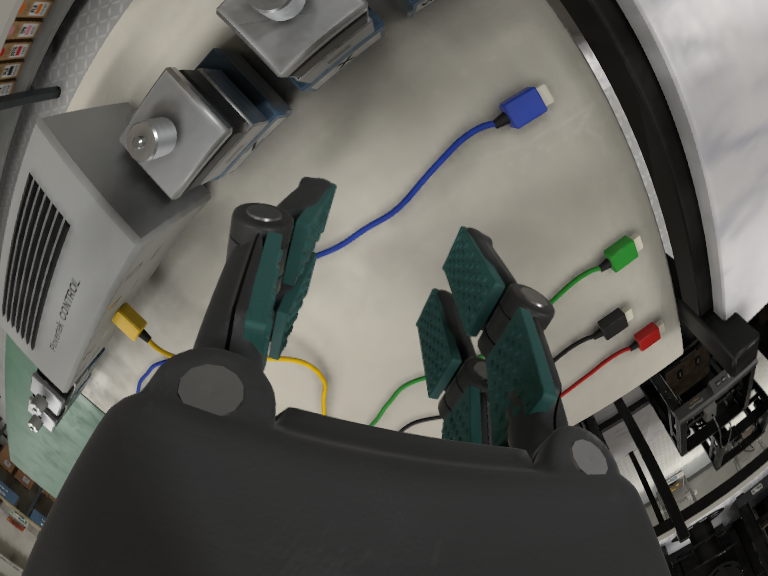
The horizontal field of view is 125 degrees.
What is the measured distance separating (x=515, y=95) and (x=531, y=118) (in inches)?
0.64

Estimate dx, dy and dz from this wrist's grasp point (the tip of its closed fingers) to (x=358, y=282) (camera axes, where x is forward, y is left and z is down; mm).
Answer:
(115, 16, -1)

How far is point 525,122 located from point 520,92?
0.061ft

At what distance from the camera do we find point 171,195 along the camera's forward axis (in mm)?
129

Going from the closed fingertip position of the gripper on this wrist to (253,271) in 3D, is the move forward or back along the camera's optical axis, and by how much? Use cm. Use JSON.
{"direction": "back", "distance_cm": 6.7}

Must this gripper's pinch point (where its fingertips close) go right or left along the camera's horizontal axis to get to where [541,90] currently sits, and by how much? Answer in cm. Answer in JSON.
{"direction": "right", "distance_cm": 9.2}

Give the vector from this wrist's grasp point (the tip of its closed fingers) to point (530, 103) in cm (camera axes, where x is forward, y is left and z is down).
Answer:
(4.0, -8.5, -10.2)

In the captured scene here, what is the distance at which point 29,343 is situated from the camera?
7.04 inches

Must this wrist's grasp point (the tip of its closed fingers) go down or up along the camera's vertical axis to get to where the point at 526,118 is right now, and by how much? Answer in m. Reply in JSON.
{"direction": "up", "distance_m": 0.094}

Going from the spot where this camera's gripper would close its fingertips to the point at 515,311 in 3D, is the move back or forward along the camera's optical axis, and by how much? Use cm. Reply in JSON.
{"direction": "back", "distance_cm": 3.8}

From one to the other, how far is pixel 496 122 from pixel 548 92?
3.8 centimetres

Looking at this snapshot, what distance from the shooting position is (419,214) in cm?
21.9

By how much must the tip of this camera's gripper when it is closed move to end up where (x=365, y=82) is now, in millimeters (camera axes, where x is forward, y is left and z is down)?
(49, 9, -114)

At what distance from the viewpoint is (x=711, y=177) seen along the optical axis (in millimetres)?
144

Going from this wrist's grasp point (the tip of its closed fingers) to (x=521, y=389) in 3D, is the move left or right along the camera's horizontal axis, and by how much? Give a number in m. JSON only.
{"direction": "right", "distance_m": 0.030}

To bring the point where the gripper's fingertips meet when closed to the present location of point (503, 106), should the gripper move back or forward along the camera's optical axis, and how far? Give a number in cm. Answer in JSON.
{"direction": "forward", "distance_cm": 4.3}

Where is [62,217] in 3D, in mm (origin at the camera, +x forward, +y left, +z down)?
(128, 169, -37)

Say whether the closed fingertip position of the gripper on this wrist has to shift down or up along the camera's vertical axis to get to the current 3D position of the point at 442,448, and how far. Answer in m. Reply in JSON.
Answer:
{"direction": "down", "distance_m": 0.025}

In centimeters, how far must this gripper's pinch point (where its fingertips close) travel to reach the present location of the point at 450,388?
4.6

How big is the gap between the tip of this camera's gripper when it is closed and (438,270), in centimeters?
11.6
